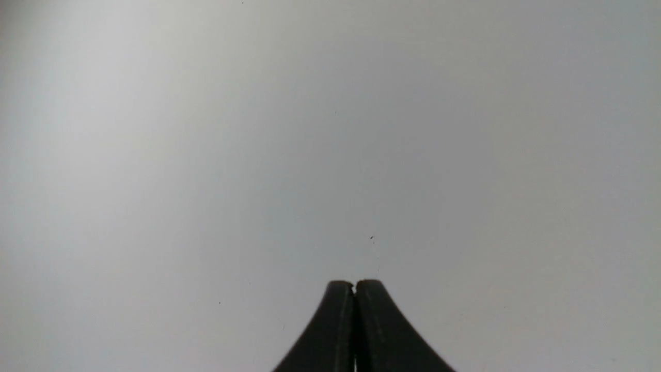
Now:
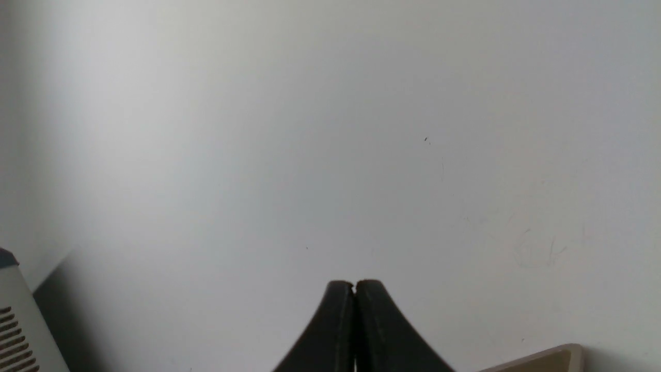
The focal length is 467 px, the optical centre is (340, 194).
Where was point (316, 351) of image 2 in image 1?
on the gripper
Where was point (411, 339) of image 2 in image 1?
on the gripper
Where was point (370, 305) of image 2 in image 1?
on the gripper
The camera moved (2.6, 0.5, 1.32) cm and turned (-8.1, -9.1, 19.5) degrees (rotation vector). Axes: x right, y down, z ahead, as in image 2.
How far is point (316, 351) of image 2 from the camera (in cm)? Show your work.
Match in image 1: it moves with the camera, so can't triangulate
Estimated depth ≈ 8.2 cm
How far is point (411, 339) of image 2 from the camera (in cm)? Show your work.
Match in image 1: it moves with the camera, so can't triangulate
Estimated depth ≈ 8.5 cm
